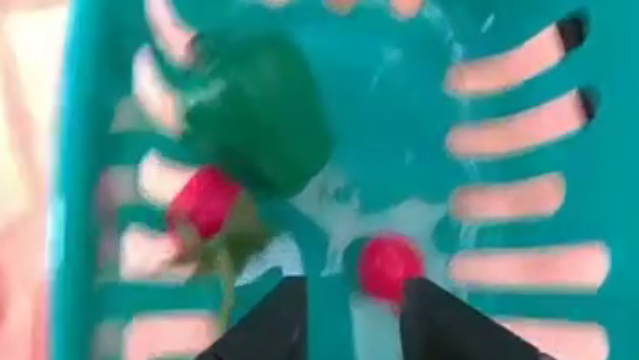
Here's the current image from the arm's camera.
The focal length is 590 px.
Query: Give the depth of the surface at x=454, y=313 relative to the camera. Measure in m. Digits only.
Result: 0.088
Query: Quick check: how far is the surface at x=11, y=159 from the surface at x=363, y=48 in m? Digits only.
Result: 0.144
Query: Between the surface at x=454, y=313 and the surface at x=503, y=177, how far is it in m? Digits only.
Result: 0.155
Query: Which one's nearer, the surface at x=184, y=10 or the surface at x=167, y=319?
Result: surface at x=167, y=319
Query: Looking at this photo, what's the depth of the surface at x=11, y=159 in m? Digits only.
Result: 0.216
